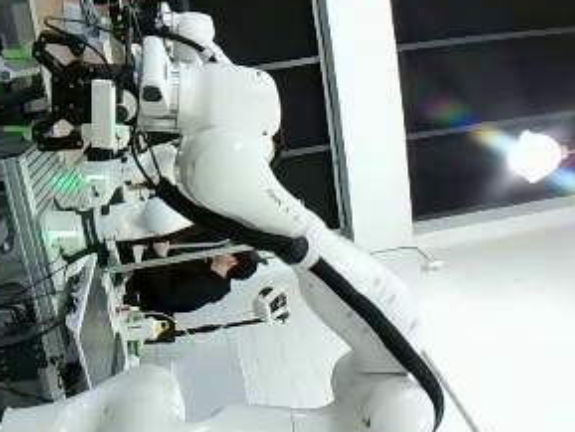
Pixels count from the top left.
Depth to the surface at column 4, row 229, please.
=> 0.96 metres
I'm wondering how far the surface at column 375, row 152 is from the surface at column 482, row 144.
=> 1.00 metres
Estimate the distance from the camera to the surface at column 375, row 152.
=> 5.96 metres
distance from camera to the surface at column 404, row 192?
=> 6.10 metres
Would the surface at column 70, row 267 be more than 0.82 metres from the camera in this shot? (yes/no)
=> Yes
